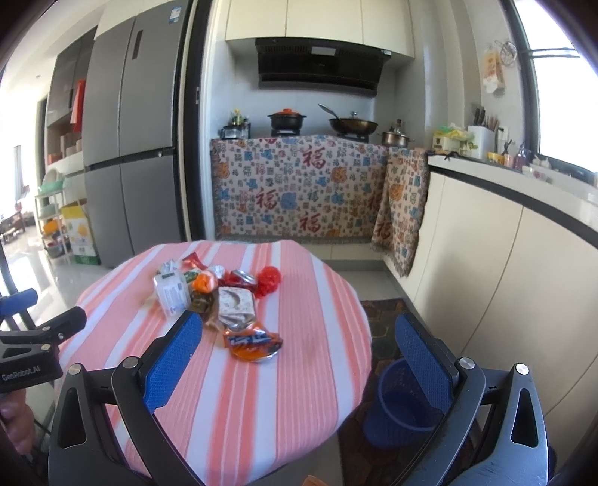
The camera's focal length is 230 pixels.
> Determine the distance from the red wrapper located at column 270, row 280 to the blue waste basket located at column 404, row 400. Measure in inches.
24.9
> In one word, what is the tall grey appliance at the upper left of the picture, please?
Refrigerator
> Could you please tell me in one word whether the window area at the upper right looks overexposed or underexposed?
Overexposed
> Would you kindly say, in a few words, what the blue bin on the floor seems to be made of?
Blue plastic
